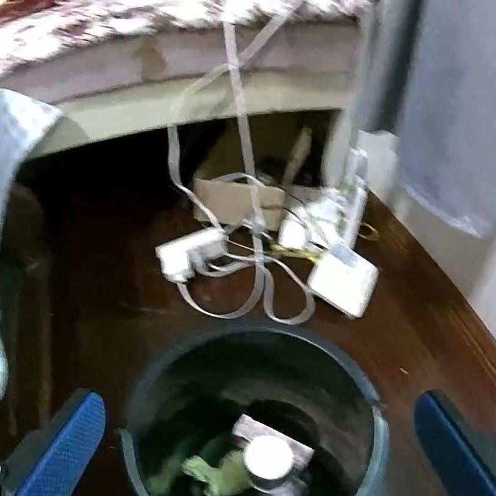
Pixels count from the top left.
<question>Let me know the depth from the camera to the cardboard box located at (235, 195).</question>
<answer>It's about 79 centimetres away.</answer>
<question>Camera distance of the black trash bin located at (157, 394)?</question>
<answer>36 centimetres from the camera.</answer>
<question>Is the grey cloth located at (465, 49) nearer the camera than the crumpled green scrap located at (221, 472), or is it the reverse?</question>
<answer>The grey cloth is the nearer one.</answer>
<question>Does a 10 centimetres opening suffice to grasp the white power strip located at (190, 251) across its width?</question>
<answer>yes</answer>
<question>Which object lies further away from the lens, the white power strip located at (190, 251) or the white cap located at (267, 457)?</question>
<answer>Farther: the white power strip</answer>
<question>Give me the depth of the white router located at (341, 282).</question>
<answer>The white router located at (341, 282) sits about 71 centimetres away.</answer>
